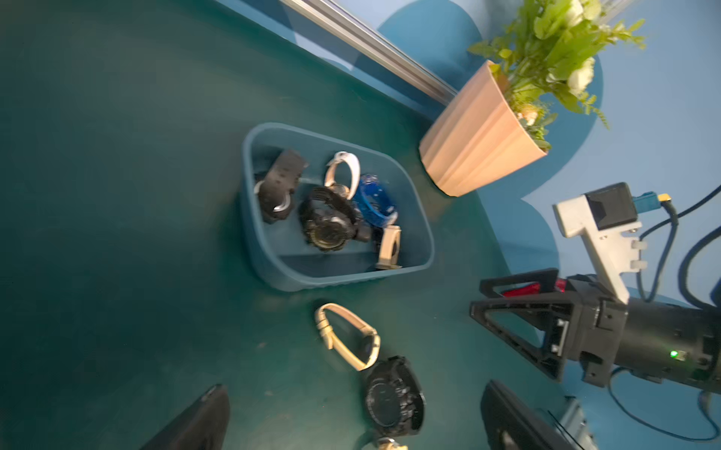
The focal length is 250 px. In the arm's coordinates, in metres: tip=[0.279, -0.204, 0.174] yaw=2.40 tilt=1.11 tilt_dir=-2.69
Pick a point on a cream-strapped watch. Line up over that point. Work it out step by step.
Cream-strapped watch: at (329, 336)
Spot straight below the gripper: (240, 384)
Error right in the picture: about 0.074 m
Error up in the picture: about 0.041 m
Picture right, in the arm's axes = (cos(yaw), sin(yaw)) = (cos(2.40), sin(2.40)) = (-0.737, 0.675)
Picture up, in the arm's axes = (-sin(yaw), cos(yaw)) = (-0.675, -0.737)
Move = error right * picture right + error up * picture up = 0.074 * (-0.737, 0.675) + 0.041 * (-0.675, -0.737) = (-0.082, 0.020) m
Target = tip + move = (0.279, -0.204) + (-0.082, 0.020) = (0.197, -0.184) m
Length of the move = sqrt((-0.082)^2 + 0.020^2) = 0.084 m
Already lined up (within 0.02 m)? 0.084 >= 0.02, so no
